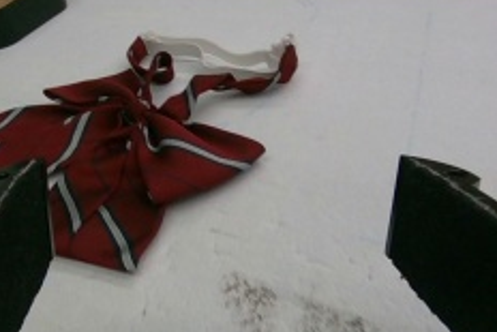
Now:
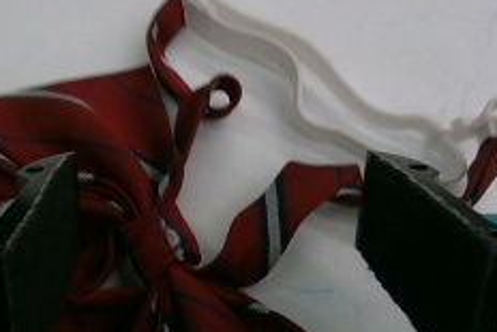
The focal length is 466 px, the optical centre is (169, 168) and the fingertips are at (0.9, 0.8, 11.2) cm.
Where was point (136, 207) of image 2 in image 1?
[126, 103]
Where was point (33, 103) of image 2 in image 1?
[77, 85]
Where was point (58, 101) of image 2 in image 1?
[89, 82]
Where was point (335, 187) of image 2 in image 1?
[214, 77]
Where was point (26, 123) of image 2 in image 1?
[75, 91]
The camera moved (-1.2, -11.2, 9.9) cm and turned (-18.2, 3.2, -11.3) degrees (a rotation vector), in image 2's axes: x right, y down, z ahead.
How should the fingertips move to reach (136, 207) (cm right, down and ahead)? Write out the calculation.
In image 1: (126, 103)
Lens distortion: small
With the camera's turn undone = (126, 103) rotated by (18.2, -3.2, 11.3) degrees = (124, -72)
Disparity in y = -72 − 207 = -279 px
Pixels from centre = -72 − 168 = -240 px
Depth = (focal length × move down − pixels from centre × move ahead) ÷ disparity = (466 × (-11.2) − (-240) × 9.9) ÷ (-279) = (-5219.2 − (-2376)) ÷ (-279) = -2843.2 ÷ (-279) = 10.2 cm
Right of the camera = (x − centre x) × depth ÷ focal length = (136 − 169) × 10.2 ÷ 466 = -0.7 cm
Down from the camera = (y − centre y) × depth ÷ focal length = (207 − 168) × 10.2 ÷ 466 = 0.9 cm
Offset = (right, down, depth) − fingertips = (-0.7, 0.9, 10.2) − (0.9, 0.8, 11.2) = (-1.6, 0.1, -1.0) cm
Between the fingers? yes
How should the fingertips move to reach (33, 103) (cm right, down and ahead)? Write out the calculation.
In image 1: (77, 85)
Lens distortion: small
With the camera's turn undone = (77, 85) rotated by (18.2, -3.2, 11.3) degrees = (73, -107)
Disparity in y = -107 − 103 = -210 px
Pixels from centre = -107 − 168 = -275 px
Depth = (focal length × move down − pixels from centre × move ahead) ÷ disparity = (466 × (-11.2) − (-275) × 9.9) ÷ (-210) = (-5219.2 − (-2722.5)) ÷ (-210) = -2496.7 ÷ (-210) = 11.9 cm
Right of the camera = (x − centre x) × depth ÷ focal length = (33 − 169) × 11.9 ÷ 466 = -3.5 cm
Down from the camera = (y − centre y) × depth ÷ focal length = (103 − 168) × 11.9 ÷ 466 = -1.7 cm
Offset = (right, down, depth) − fingertips = (-3.5, -1.7, 11.9) − (0.9, 0.8, 11.2) = (-4.4, -2.5, 0.7) cm
Between the fingers? no
